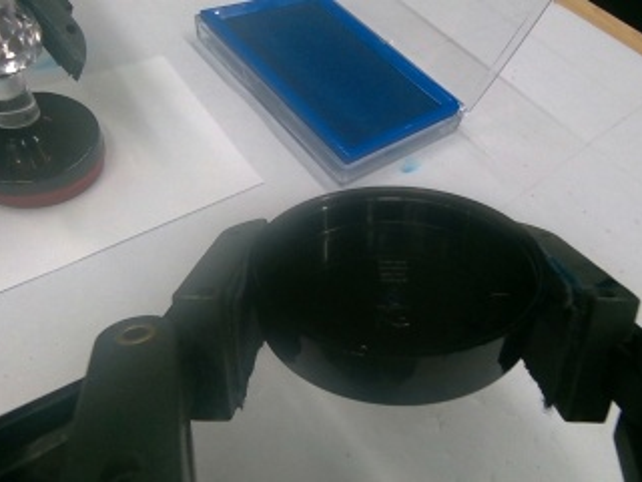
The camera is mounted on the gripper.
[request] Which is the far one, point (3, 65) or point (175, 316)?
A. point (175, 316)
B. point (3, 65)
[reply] B
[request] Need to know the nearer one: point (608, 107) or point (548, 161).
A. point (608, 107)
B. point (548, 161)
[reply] B
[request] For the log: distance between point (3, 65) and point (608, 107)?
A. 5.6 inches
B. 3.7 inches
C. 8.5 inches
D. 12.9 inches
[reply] D
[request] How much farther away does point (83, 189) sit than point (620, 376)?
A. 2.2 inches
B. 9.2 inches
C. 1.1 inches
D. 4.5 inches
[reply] D
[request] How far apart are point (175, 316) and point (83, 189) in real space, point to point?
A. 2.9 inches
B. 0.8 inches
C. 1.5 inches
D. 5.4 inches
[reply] D
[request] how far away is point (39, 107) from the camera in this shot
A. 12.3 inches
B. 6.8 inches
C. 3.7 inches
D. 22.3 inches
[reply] B
